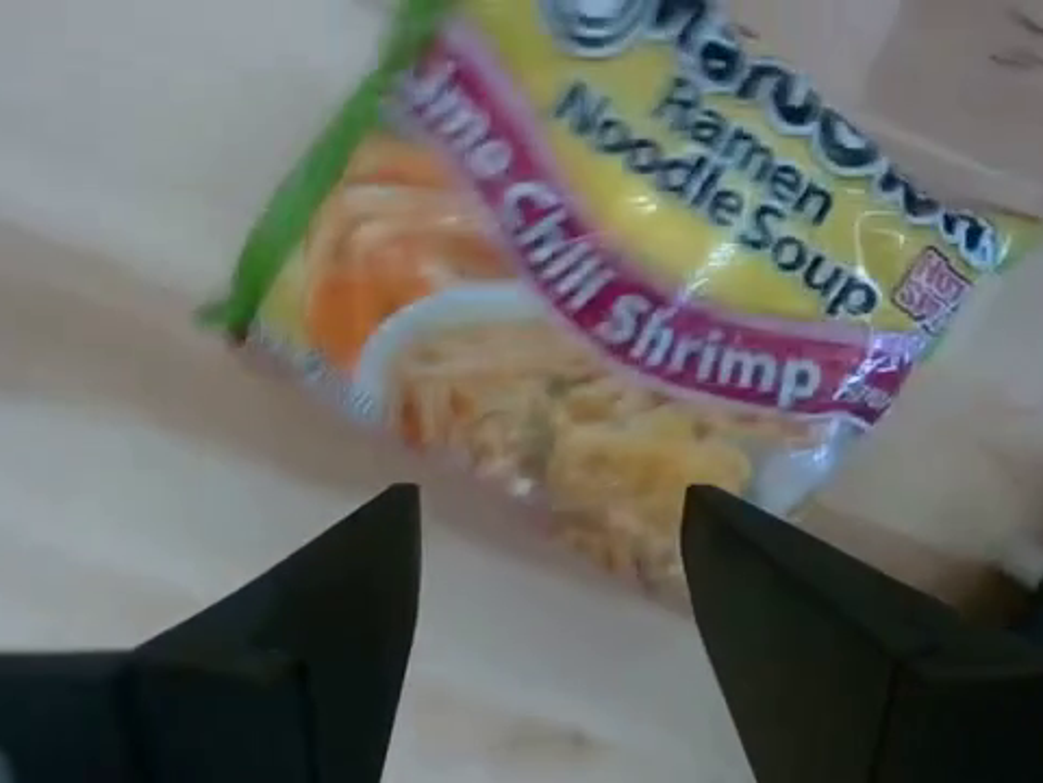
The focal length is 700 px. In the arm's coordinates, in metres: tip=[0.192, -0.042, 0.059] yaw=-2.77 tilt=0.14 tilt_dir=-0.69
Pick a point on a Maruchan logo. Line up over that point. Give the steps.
Maruchan logo: pixel (585, 31)
Spot straight below the gripper: (554, 450)
Offset right in the image ≈ 0.004 m
Offset up in the image ≈ 0.078 m
Image right, in the arm's axes = (cos(yaw), sin(yaw)) = (cos(-2.77), sin(-2.77)) = (-0.932, -0.363)
Image up, in the arm's axes = (-sin(yaw), cos(yaw)) = (0.363, -0.932)
Move = offset right × image right + offset up × image up = 0.004 × (-0.932, -0.363) + 0.078 × (0.363, -0.932) = (0.025, -0.074) m
Target = tip + move = (0.192, -0.042) + (0.025, -0.074) = (0.217, -0.116) m
Length of the move = √(0.025² + (-0.074)²) = 0.078 m
Already lined up (within 0.02 m)? 0.078 ≥ 0.02, so no
